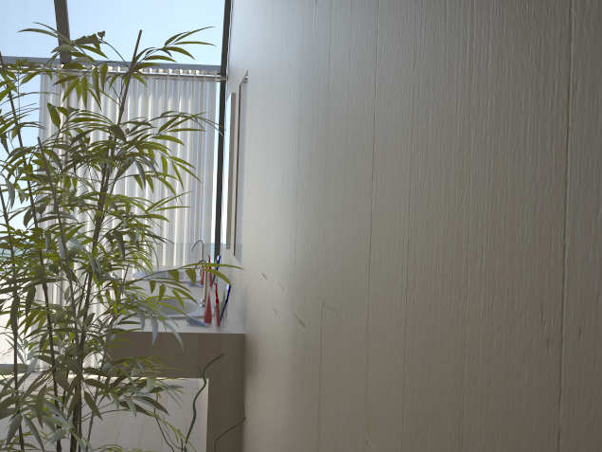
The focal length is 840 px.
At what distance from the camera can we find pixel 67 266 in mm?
1931

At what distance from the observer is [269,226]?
241 cm

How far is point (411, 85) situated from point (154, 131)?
192 inches

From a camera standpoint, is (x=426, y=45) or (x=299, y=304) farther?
(x=299, y=304)

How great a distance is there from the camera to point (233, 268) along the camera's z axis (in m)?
4.24

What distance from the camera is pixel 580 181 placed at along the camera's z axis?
0.51 m

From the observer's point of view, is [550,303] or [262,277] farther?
[262,277]

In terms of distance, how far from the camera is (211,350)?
3258mm

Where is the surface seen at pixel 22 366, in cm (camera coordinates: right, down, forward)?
(-72, 36, 216)

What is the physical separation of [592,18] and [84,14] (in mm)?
16084

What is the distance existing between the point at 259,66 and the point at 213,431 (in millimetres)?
1409

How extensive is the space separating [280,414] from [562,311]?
5.05 ft

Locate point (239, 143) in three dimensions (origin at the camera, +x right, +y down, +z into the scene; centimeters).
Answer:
(-30, -40, 407)

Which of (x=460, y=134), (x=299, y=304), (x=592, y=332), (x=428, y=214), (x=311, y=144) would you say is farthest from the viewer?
(x=299, y=304)

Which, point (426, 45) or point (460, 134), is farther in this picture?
point (426, 45)

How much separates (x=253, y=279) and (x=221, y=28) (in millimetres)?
13392

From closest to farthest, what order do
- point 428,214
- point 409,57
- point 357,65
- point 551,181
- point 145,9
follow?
point 551,181
point 428,214
point 409,57
point 357,65
point 145,9

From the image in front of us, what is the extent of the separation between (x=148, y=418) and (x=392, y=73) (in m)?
4.13

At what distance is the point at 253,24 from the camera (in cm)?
334

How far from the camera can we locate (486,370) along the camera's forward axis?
66cm

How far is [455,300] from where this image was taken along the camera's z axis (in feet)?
2.41

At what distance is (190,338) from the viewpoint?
3245 mm

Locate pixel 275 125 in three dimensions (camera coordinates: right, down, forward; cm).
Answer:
(-7, -28, 231)
